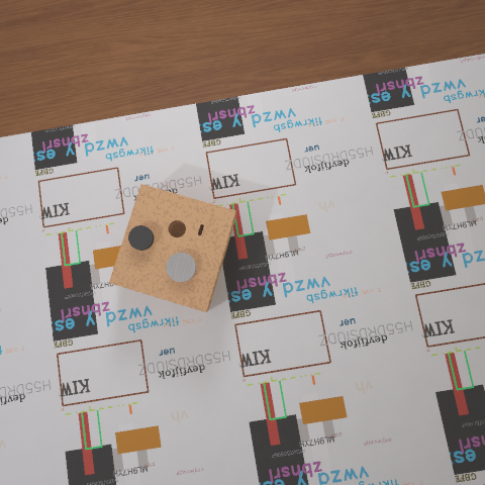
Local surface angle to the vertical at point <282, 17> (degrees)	90 deg
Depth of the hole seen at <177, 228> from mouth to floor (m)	0.02m
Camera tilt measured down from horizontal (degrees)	82 deg
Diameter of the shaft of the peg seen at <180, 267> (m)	0.03m
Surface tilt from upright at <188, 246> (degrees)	90 deg
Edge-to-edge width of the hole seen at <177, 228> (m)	0.02m
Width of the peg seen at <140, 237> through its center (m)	0.03m
